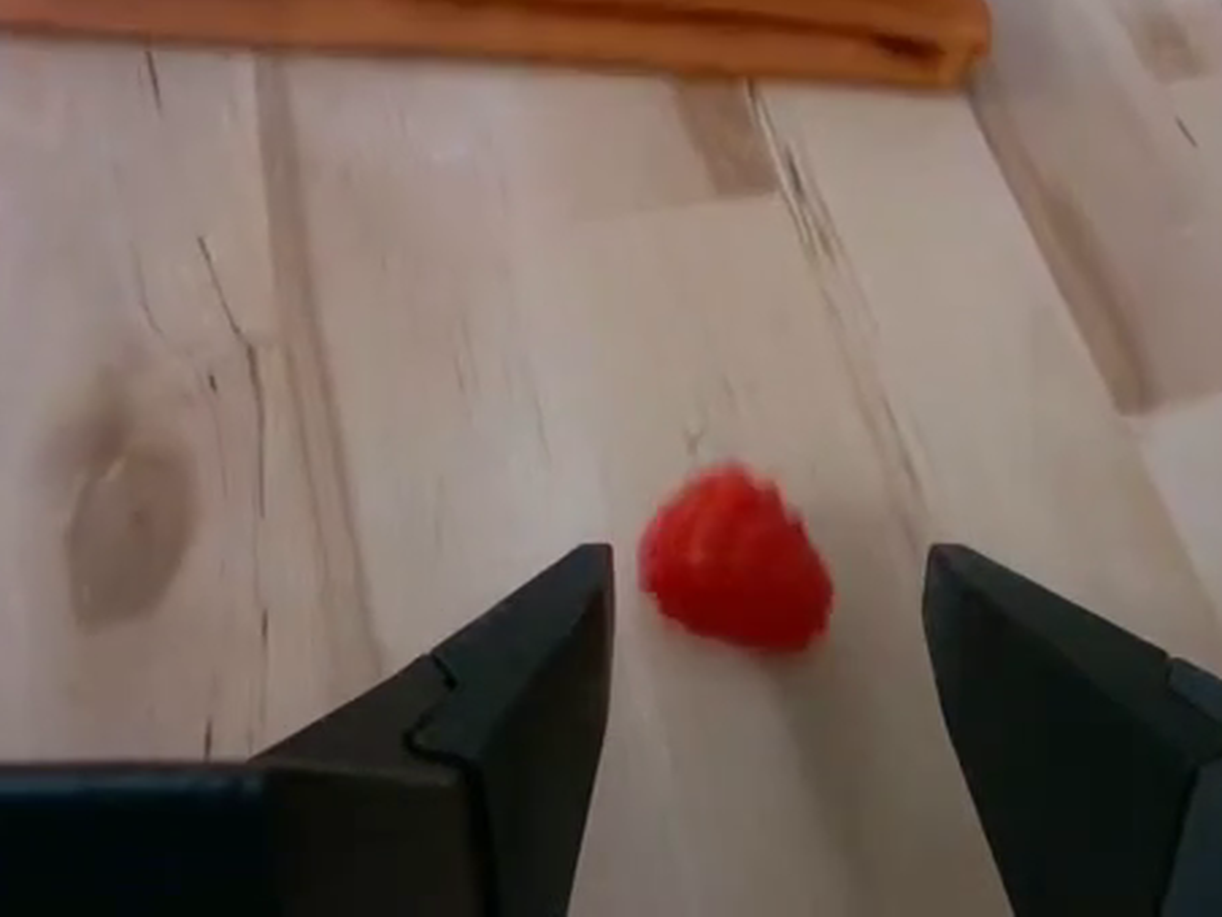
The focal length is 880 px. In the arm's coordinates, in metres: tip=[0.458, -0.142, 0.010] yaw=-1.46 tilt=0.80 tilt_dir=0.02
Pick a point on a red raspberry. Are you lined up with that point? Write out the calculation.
Red raspberry: at (734, 574)
Going straight down, the gripper lands at: (771, 614)
Offset right in the image ~ -0.006 m
Offset up in the image ~ 0.005 m
Image right, in the arm's axes = (cos(yaw), sin(yaw)) = (cos(-1.46), sin(-1.46)) = (0.111, -0.994)
Image up, in the arm's axes = (-sin(yaw), cos(yaw)) = (0.994, 0.111)
Move = offset right * image right + offset up * image up = -0.006 * (0.111, -0.994) + 0.005 * (0.994, 0.111) = (0.004, 0.007) m
Goal = tip + move = (0.458, -0.142) + (0.004, 0.007) = (0.462, -0.135) m
Length of the move = sqrt(0.004**2 + 0.007**2) = 0.008 m
Lined up (within 0.02 m)? 0.008 < 0.02, so yes
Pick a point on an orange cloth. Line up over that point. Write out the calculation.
Orange cloth: at (866, 12)
Going straight down, the gripper lands at: (771, 614)
Offset right in the image ~ 0.020 m
Offset up in the image ~ 0.117 m
Image right, in the arm's axes = (cos(yaw), sin(yaw)) = (cos(-1.46), sin(-1.46)) = (0.111, -0.994)
Image up, in the arm's axes = (-sin(yaw), cos(yaw)) = (0.994, 0.111)
Move = offset right * image right + offset up * image up = 0.020 * (0.111, -0.994) + 0.117 * (0.994, 0.111) = (0.119, -0.007) m
Goal = tip + move = (0.458, -0.142) + (0.119, -0.007) = (0.577, -0.149) m
Length of the move = sqrt(0.119**2 + (-0.007)**2) = 0.119 m
Lined up before moving (within 0.02 m)? 0.119 >= 0.02, so no
